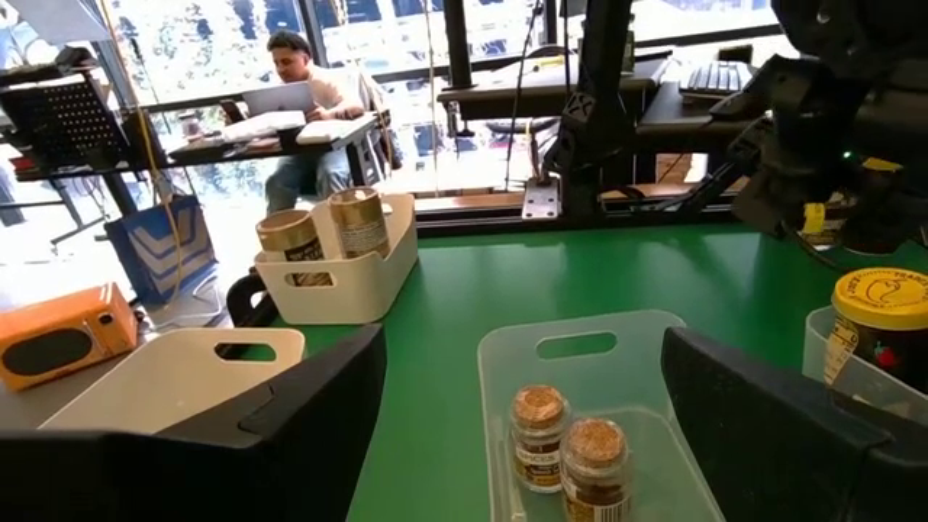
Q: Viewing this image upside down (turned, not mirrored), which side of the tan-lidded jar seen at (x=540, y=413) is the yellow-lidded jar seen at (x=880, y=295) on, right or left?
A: left
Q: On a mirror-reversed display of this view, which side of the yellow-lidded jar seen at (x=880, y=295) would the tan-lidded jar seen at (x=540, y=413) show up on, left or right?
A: right
